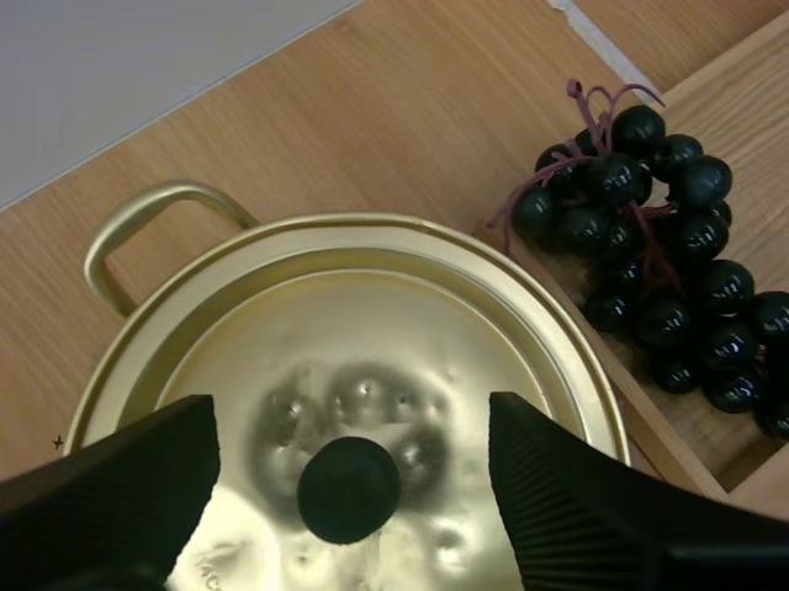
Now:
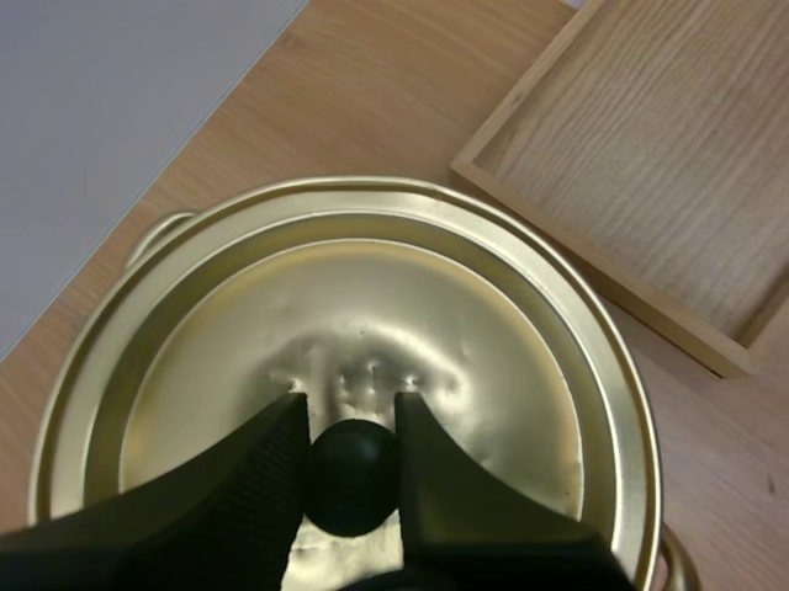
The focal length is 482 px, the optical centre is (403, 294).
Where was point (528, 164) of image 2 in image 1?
hidden
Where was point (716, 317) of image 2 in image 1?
[701, 448]
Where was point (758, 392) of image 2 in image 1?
hidden
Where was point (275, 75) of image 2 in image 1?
[319, 57]
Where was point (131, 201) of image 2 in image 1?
[117, 137]
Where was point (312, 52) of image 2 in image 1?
[365, 46]
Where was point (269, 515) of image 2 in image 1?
on the gripper
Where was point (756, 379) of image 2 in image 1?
hidden
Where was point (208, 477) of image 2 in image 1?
on the gripper
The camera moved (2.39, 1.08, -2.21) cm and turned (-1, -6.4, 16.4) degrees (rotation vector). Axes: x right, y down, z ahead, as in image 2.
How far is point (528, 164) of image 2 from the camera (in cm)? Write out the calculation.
Match in image 1: hidden, so can't triangulate
Estimated depth ≈ 24.1 cm
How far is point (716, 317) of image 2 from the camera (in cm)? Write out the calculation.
Match in image 1: (701, 448)
Lens distortion: small
Without the rotation = (701, 448) rotated by (1, 6.4, -16.4) degrees = (813, 346)
Disparity in x = 813 − 716 = 97 px
Pixels from centre = 813 − 403 = 410 px
Depth = (focal length × move right − pixels from centre × move ahead) ÷ disparity = (482 × 2.39 − 410 × (-2.21)) ÷ 97 = (1151.98 − (-906.1)) ÷ 97 = 2058.08 ÷ 97 = 21.2 cm
